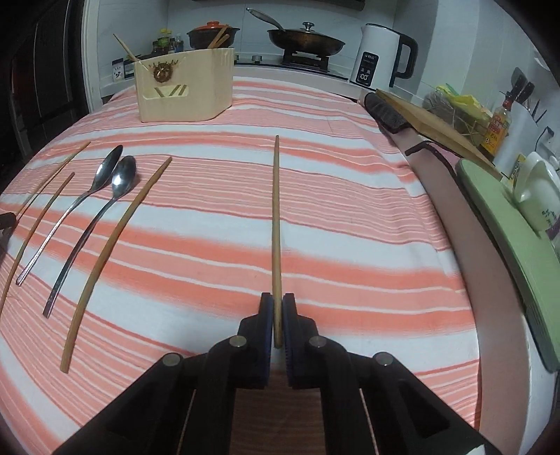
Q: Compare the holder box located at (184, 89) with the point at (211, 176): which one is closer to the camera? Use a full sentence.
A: Between the point at (211, 176) and the holder box located at (184, 89), the nearer to the camera turns out to be the point at (211, 176).
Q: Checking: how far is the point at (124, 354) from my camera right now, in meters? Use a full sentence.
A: The estimated depth of the point at (124, 354) from the camera is 0.090 m.
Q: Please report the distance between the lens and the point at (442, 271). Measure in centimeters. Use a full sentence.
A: The point at (442, 271) lies at roughly 14.2 cm from the camera.
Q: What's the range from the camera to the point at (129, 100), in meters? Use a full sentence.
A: In this image, the depth of the point at (129, 100) is roughly 0.413 m.
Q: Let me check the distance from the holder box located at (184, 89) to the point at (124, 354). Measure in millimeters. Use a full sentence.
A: Measured point to point, the holder box located at (184, 89) and the point at (124, 354) are 343 mm apart.
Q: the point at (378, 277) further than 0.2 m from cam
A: no
